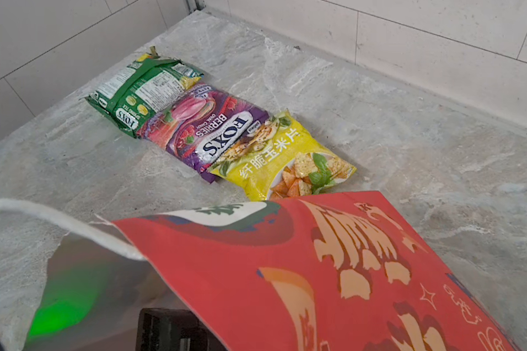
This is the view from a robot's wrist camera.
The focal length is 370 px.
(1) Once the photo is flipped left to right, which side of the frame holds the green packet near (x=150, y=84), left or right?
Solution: right
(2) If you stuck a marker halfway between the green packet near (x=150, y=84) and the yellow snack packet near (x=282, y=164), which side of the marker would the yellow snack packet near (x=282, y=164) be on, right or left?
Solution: right
